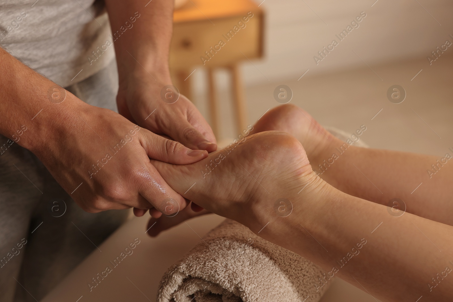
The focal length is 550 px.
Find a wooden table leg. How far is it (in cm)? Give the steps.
Pixel: (213, 104)
Endpoints: (209, 68), (217, 139)
Apparent size = sqrt((217 - 209)^2 + (139 - 68)^2) = 71 px
Real size ≈ 24.0 cm
Distance from the camera = focal length * real size / apparent size = 550 * 24.0 / 71 = 185.9 cm
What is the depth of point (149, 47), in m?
0.90
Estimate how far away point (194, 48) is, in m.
1.54
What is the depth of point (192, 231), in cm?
88.8
